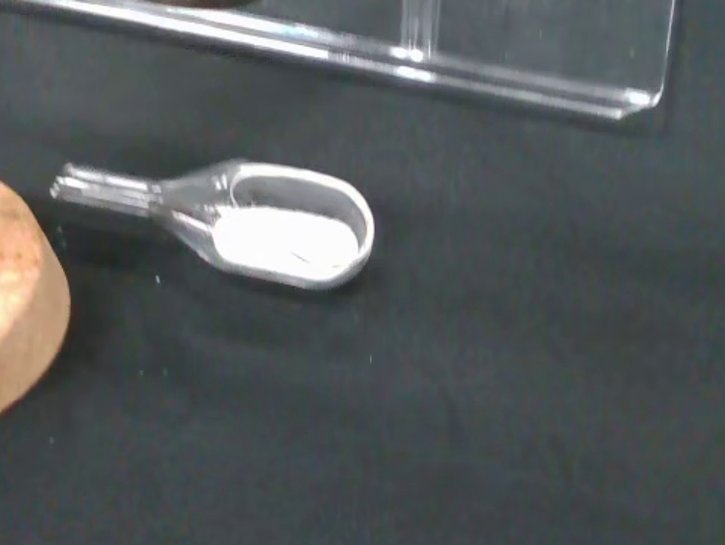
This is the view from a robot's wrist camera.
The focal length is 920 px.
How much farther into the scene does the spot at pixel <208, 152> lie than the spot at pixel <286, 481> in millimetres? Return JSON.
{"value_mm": 65}

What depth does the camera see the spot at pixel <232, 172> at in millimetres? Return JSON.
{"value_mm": 298}

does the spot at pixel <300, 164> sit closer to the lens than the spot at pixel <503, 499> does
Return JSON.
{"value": false}

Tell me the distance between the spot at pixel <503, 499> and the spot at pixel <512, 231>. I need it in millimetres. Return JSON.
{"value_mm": 94}

